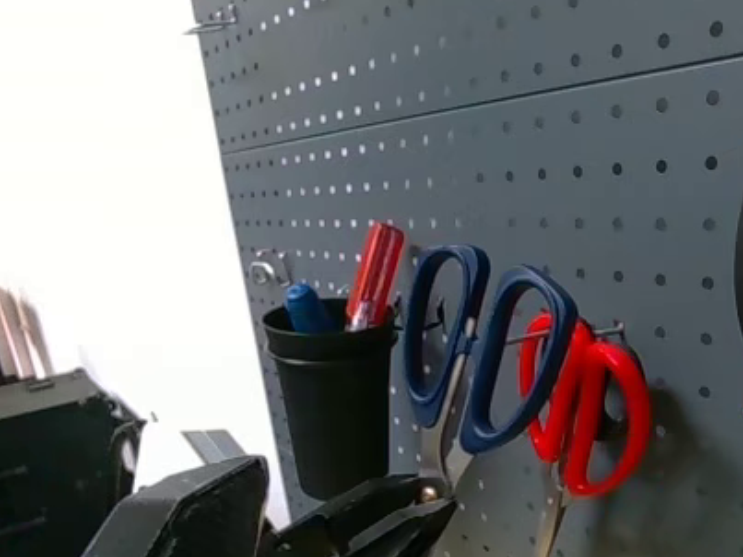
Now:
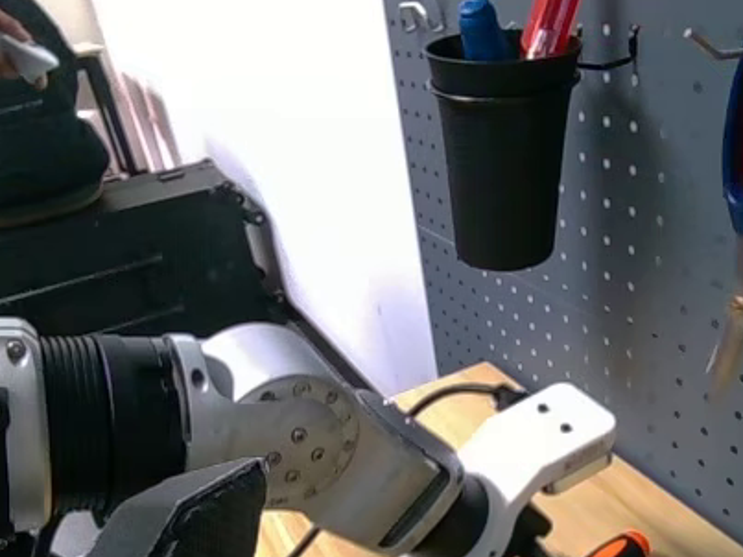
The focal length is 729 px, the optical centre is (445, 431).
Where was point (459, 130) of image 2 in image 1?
[294, 387]
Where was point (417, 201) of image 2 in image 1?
[276, 425]
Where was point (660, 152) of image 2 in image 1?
hidden
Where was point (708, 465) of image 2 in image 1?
out of view
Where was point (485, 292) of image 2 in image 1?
hidden
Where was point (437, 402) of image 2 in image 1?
out of view
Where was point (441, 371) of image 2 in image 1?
out of view
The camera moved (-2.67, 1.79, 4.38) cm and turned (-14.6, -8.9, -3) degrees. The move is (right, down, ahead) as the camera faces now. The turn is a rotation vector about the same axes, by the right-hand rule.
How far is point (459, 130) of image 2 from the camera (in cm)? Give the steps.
Same point in image 1: (294, 387)
Lens distortion: small
Corrected for the turn = (294, 387) rotated by (14.6, 8.9, 3) degrees = (413, 191)
Shift in y = 191 - 130 = 61 px
Pixels from centre = 191 - 431 = -240 px
Depth = (focal length * move down - pixels from centre * move ahead) / shift = (729 * 1.79 - (-240) * 4.38) / 61 = (1304.91 - (-1051.2)) / 61 = 2356.11 / 61 = 38.6 cm
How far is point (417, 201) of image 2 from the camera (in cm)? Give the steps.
Same point in image 1: (276, 425)
Lens distortion: small
Corrected for the turn = (276, 425) rotated by (14.6, 8.9, 3) degrees = (394, 231)
Shift in y = 231 - 201 = 30 px
Pixels from centre = 231 - 431 = -200 px
Depth = (focal length * move down - pixels from centre * move ahead) / shift = (729 * 1.79 - (-200) * 4.38) / 30 = (1304.91 - (-876)) / 30 = 2180.91 / 30 = 72.7 cm
